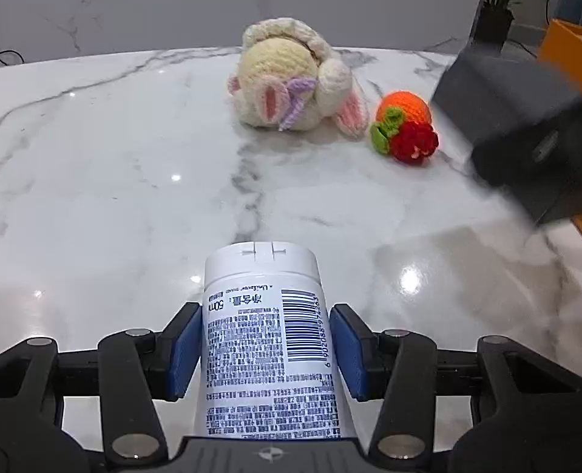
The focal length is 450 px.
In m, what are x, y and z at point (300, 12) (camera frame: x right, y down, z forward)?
(0.032, -0.652, 1.213)

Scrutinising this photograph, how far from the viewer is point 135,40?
3.687ft

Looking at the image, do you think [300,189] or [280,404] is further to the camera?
[300,189]

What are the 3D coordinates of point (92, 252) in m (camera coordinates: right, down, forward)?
(-0.107, 0.010, 0.230)

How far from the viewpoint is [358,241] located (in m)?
0.260

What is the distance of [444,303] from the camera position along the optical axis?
0.774ft

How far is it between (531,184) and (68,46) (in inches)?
50.19

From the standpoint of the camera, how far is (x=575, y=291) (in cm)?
25.1

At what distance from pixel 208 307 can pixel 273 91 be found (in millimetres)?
168

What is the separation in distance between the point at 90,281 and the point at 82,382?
138 millimetres

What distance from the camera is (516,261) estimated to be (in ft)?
0.867

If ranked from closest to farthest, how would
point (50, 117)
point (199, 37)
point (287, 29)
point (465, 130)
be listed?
1. point (465, 130)
2. point (287, 29)
3. point (50, 117)
4. point (199, 37)

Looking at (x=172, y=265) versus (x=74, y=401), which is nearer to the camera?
(x=74, y=401)

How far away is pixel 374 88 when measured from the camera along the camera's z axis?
1.299 ft

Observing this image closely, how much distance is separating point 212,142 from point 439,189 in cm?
16.1

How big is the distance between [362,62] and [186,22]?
890mm

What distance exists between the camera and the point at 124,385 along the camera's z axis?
7.9 centimetres

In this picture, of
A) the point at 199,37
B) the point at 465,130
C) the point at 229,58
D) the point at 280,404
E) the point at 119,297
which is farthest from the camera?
the point at 199,37

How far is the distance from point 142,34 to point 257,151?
40.37 inches

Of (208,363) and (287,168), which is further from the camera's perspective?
(287,168)

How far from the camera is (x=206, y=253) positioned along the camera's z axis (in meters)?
0.241

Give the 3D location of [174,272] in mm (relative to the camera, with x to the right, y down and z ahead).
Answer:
(-60, 19, 229)

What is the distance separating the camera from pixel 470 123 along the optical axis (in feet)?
0.521
